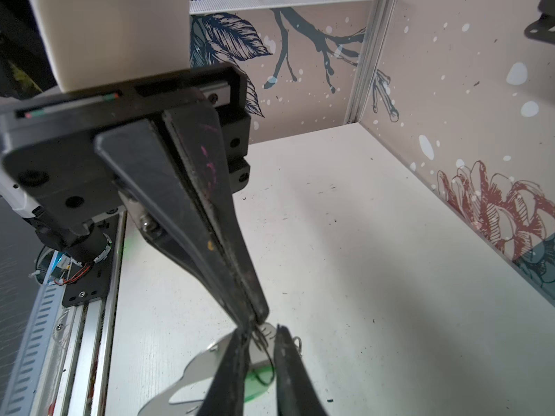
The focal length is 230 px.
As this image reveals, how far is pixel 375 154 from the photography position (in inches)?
26.64

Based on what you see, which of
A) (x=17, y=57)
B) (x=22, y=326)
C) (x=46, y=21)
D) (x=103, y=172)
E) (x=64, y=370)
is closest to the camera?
(x=46, y=21)

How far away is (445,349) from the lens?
0.373m

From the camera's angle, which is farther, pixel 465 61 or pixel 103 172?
pixel 465 61

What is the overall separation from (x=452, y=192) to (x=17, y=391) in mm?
870

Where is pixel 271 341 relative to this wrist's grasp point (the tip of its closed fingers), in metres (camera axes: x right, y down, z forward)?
(0.005, 0.000, -0.003)

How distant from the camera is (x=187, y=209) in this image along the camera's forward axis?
0.259 ft

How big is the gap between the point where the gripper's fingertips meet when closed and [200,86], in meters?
0.109

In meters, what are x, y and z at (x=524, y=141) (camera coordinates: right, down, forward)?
(0.435, -0.112, 0.447)

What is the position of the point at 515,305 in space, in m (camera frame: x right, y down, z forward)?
(0.392, 0.151, 0.421)

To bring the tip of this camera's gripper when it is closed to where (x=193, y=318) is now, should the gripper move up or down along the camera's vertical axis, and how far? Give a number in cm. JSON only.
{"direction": "down", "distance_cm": 12.3}

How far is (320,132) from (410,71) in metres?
0.260

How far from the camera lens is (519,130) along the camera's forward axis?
17.71 inches

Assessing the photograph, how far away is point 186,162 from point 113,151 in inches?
0.93

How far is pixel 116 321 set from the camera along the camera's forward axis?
373 mm

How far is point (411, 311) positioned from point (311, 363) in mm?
187

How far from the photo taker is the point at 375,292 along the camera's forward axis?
1.393 feet

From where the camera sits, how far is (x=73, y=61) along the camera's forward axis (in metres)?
0.077

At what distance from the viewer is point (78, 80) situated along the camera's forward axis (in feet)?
0.268

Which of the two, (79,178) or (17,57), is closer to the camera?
(79,178)

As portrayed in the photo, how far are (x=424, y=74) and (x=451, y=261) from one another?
41.1cm

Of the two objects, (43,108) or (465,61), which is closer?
(43,108)

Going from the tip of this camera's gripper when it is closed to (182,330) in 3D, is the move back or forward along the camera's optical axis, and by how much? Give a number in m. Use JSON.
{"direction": "forward", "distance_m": 0.275}

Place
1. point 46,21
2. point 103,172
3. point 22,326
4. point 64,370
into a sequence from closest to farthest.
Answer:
point 46,21 → point 103,172 → point 64,370 → point 22,326

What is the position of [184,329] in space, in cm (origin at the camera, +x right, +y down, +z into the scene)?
(-15.1, 18.4, 37.1)

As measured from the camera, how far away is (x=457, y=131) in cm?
54.4
